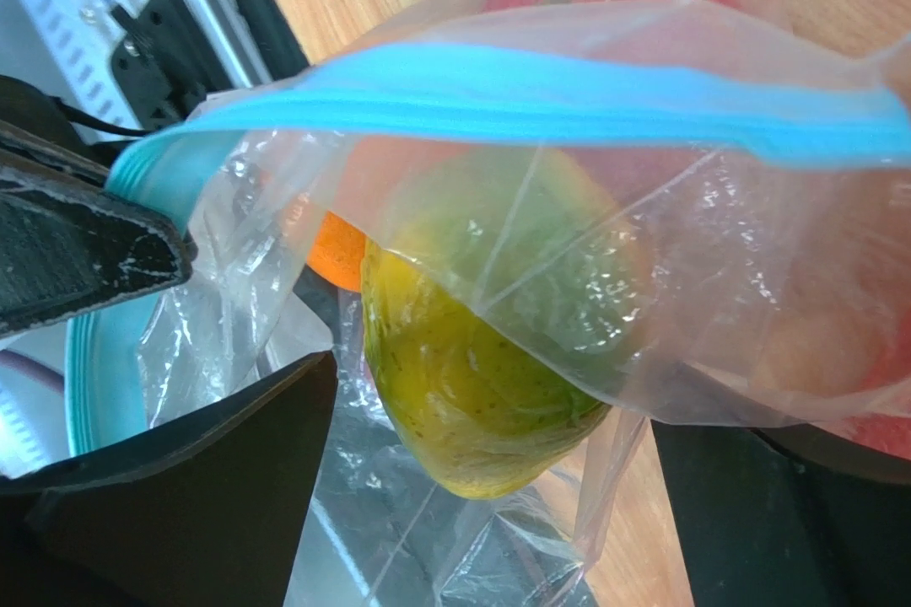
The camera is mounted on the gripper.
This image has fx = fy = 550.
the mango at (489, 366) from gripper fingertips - 1.3 in
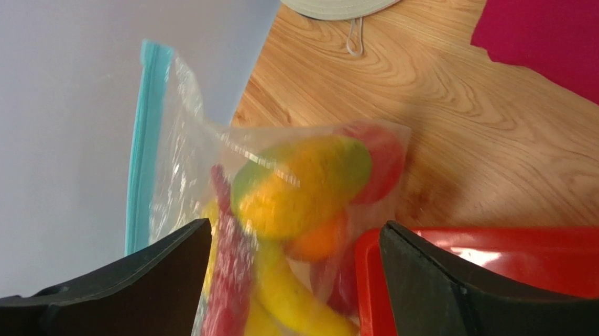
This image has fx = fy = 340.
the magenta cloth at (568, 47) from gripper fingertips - 8.7 in
